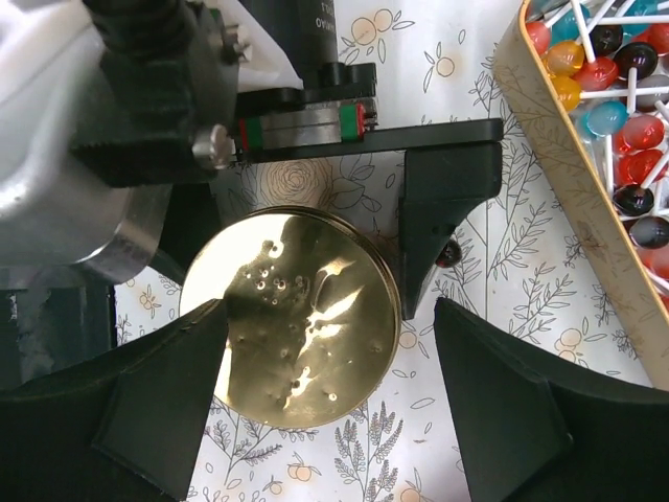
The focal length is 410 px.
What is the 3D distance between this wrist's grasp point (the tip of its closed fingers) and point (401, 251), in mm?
33

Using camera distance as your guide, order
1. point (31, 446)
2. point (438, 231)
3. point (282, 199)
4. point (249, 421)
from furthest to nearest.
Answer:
point (249, 421), point (282, 199), point (438, 231), point (31, 446)

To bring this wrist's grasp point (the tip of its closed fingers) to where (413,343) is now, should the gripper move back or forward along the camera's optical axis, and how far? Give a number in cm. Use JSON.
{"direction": "forward", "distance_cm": 6.0}

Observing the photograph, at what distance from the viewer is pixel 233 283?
0.494ft

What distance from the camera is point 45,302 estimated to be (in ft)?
0.82

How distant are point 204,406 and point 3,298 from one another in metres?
0.21

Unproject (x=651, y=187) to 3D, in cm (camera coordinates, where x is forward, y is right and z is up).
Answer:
(17.0, 13.3, 2.8)

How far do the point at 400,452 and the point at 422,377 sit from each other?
0.04 meters

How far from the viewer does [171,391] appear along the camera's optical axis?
9.9cm

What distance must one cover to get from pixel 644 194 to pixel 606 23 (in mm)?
69

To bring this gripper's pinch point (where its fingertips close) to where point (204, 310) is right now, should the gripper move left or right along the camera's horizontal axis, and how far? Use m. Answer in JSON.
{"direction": "left", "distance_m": 0.039}

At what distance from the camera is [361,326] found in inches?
5.67

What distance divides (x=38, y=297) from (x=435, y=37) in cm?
26.8

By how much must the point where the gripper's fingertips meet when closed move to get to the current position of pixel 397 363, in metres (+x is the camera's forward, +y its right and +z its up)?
(0.063, 0.034, -0.037)

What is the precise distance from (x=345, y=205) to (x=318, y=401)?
9.7 centimetres

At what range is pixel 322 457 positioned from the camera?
0.23m

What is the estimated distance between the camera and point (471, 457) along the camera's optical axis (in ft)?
0.36

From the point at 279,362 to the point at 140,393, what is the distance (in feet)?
0.23

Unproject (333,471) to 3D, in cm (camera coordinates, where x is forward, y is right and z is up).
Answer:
(22.7, -0.1, -12.0)

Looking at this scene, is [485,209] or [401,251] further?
[485,209]

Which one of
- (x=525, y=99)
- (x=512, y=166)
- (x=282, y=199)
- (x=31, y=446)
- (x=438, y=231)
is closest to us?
(x=31, y=446)

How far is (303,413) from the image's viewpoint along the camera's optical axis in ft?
0.50

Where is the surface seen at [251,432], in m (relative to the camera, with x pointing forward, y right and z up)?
(0.233, -0.048, -0.101)

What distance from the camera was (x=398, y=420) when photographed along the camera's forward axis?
216 mm

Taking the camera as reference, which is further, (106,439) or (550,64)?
(550,64)

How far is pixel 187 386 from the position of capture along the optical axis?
10.9 centimetres
